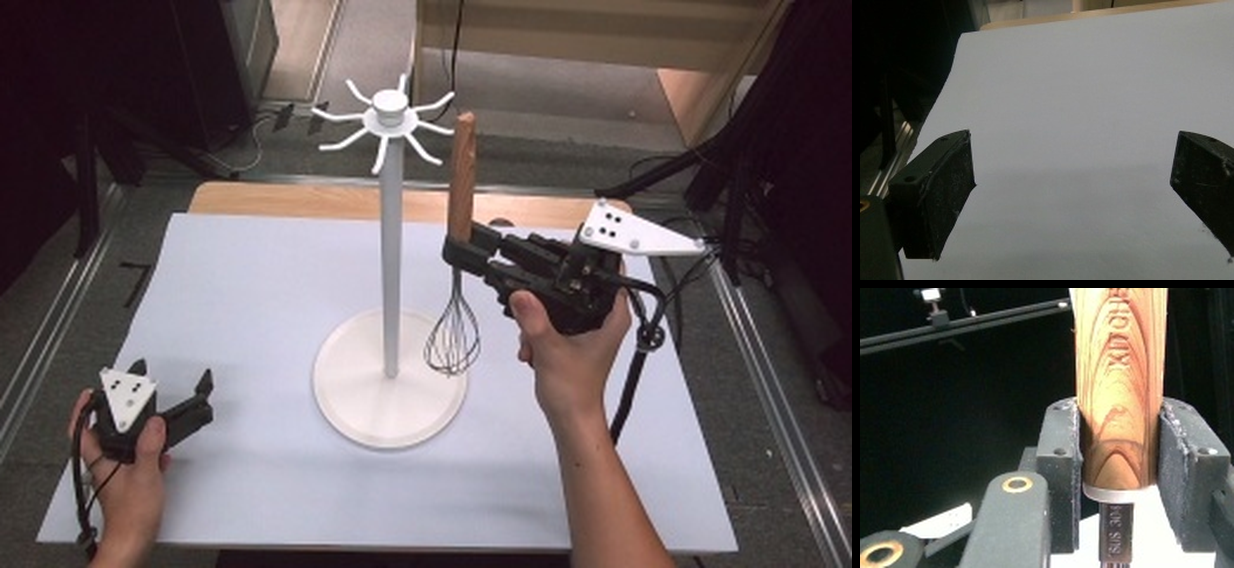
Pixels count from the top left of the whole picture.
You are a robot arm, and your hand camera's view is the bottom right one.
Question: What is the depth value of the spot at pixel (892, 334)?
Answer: 96.8 centimetres

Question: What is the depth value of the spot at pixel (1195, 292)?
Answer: 127.9 centimetres

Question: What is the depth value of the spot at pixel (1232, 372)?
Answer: 138.3 centimetres

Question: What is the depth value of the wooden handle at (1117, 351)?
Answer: 9.5 centimetres

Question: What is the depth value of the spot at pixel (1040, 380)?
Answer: 119.2 centimetres

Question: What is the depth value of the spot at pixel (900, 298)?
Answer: 100.3 centimetres

